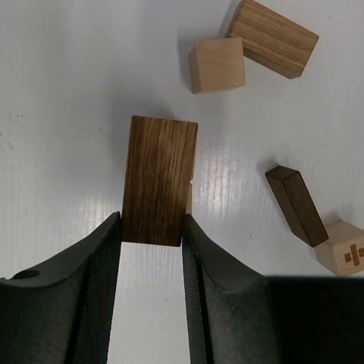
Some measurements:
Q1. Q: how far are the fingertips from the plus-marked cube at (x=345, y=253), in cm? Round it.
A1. 16 centimetres

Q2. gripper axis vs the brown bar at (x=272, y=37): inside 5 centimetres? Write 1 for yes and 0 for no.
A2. 0

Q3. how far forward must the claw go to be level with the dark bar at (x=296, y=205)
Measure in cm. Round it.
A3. 4 centimetres

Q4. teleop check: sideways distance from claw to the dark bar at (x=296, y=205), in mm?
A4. 100 millimetres right

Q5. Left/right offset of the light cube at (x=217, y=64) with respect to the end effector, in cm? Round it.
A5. 4 centimetres right

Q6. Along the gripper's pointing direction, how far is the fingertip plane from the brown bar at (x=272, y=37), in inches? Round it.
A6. 5 inches

